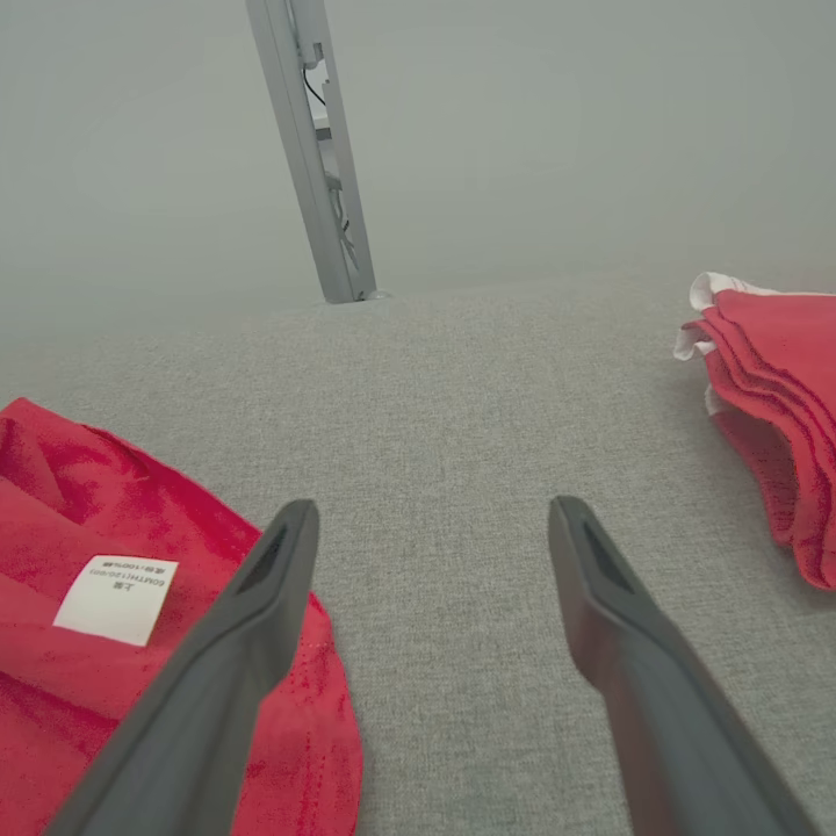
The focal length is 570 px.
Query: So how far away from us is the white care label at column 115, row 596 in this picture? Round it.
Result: 0.17 m.
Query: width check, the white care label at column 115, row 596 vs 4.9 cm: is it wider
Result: No.
